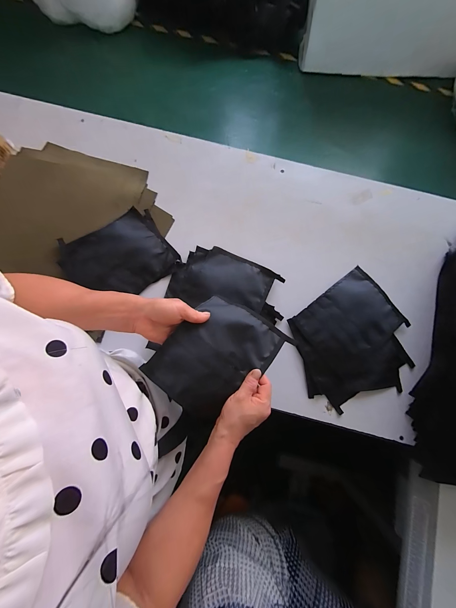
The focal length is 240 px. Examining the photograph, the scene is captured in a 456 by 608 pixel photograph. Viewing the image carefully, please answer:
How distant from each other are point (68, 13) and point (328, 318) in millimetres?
2679

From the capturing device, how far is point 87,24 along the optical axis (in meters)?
1.652

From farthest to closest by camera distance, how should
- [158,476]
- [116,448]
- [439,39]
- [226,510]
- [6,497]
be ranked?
1. [439,39]
2. [226,510]
3. [158,476]
4. [116,448]
5. [6,497]

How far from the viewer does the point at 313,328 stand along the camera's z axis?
505 millimetres

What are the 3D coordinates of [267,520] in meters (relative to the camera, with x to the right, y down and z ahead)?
(0.108, 0.590, 0.642)

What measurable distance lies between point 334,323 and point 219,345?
0.893 ft

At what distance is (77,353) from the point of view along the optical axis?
0.777 feet

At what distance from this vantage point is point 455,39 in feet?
4.500

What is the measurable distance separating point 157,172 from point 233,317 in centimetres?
41.6

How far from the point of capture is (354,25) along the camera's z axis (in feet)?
4.745

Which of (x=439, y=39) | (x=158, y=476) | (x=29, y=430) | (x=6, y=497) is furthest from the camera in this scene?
(x=439, y=39)

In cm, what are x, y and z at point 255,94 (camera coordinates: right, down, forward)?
(18.1, -138.4, 155.4)

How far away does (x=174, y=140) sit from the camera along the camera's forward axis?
570 millimetres

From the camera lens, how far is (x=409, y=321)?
1.683ft

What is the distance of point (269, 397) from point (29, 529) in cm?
28.9

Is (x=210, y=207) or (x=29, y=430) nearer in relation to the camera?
(x=29, y=430)

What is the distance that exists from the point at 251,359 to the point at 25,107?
83.0 centimetres

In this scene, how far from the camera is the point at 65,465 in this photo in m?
0.179

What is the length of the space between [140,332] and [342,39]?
88.39 inches

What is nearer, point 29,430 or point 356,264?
point 29,430

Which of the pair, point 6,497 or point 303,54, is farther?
point 303,54

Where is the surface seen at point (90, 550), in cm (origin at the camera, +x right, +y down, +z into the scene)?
(-9.8, 17.6, 16.8)

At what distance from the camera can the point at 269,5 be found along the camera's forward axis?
1.479 metres
